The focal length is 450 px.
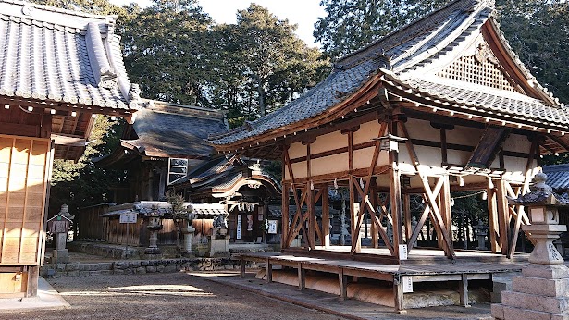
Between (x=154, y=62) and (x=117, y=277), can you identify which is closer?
(x=117, y=277)

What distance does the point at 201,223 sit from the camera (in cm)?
2215

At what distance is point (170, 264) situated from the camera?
1779 cm

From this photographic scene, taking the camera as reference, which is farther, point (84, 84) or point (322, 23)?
point (322, 23)

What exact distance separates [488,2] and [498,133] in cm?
416

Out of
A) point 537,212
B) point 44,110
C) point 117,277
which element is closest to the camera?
point 537,212

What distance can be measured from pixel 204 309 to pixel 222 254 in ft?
34.8

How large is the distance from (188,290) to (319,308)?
4.34 meters

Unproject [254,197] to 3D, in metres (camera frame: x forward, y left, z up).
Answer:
(23.28, 1.54, -1.94)

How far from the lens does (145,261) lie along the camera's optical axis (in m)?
17.2

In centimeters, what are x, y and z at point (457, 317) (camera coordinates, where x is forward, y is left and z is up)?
(768, -294, -268)

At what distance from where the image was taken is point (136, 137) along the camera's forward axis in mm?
25813

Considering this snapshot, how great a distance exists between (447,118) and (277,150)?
5611 mm

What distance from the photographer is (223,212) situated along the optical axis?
837 inches

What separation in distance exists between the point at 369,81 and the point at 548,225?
142 inches

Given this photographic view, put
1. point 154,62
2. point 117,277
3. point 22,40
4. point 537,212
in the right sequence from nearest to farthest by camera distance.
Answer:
point 537,212 → point 22,40 → point 117,277 → point 154,62

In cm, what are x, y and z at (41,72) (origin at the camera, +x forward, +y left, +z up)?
(863, 471, 169)

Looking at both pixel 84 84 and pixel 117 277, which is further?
pixel 117 277

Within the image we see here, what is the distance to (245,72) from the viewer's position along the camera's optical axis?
42917 millimetres

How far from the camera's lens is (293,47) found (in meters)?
42.1

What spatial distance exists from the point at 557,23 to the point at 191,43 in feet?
91.8

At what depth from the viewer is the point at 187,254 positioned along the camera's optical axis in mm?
18973

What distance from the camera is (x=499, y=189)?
11.0m
